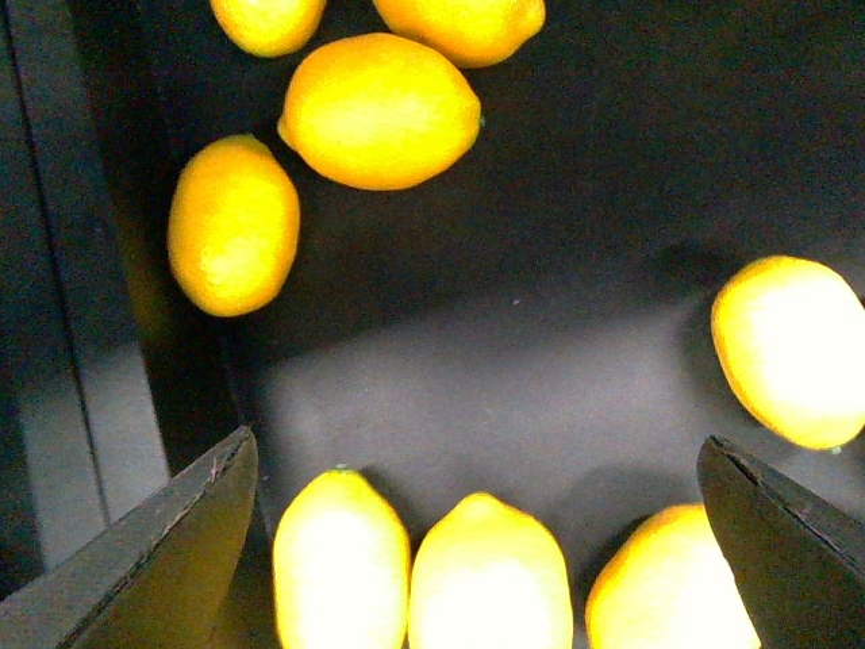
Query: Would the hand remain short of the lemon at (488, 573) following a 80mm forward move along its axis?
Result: no
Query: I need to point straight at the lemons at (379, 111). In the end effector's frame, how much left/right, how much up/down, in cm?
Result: Aligning the claw with the lemons at (379, 111) in the gripper's frame takes 3.1cm left and 3.7cm up.
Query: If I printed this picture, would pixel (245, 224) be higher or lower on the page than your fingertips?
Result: Pixel (245, 224) is higher in the picture.
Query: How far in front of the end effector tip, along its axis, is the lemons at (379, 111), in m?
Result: Looks like 0.162m.
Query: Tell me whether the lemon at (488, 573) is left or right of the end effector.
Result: My answer: right.
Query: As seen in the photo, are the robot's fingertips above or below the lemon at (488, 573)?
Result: In the photo, the robot's fingertips are above the lemon at (488, 573).
